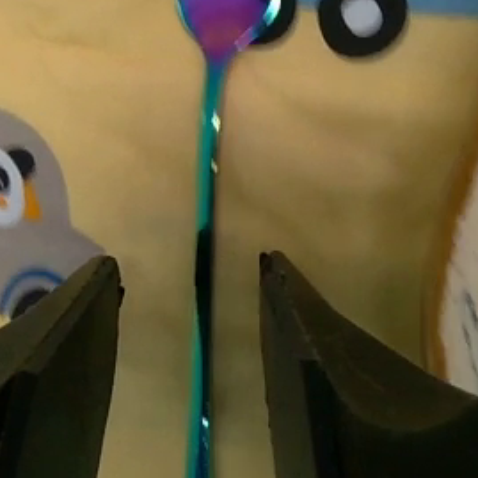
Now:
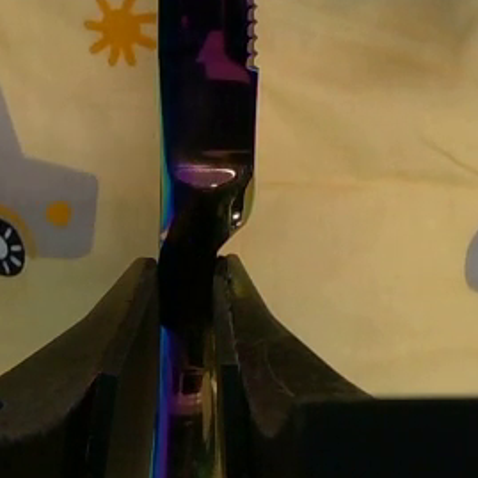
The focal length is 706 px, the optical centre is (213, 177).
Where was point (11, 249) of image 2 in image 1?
out of view
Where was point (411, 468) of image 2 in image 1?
on the gripper
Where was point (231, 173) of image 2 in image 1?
moved
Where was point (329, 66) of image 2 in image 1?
out of view
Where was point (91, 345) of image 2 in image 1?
on the gripper
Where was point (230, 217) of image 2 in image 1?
moved
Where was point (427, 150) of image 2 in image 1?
out of view
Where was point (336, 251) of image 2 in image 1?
out of view
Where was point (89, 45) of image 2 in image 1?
out of view
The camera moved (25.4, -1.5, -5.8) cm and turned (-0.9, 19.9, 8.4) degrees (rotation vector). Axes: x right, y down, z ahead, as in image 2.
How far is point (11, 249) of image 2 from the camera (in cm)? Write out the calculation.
In image 1: out of view, so can't triangulate
Estimated depth ≈ 19.3 cm
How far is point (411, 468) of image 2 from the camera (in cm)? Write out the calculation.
In image 1: it moves with the camera, so can't triangulate
Estimated depth ≈ 3.1 cm
